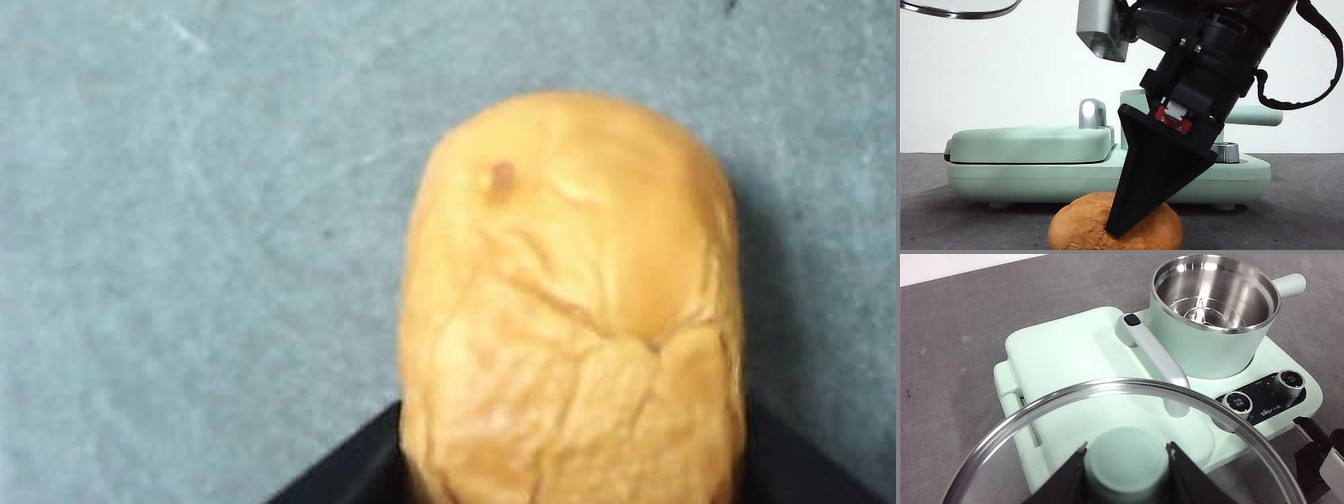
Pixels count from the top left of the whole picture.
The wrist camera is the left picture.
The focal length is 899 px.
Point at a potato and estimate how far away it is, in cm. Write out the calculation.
Position in the image: (575, 380)
Edges: (402, 395), (742, 395)
Span in the image = 742 − 402 = 340 px
Actual span ≈ 4.0 cm
Distance = focal length × actual span ÷ span in the image = 899 × 4.0 ÷ 340 = 10.6 cm
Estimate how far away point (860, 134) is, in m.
0.156
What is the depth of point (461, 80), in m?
0.163
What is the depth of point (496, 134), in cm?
11.5
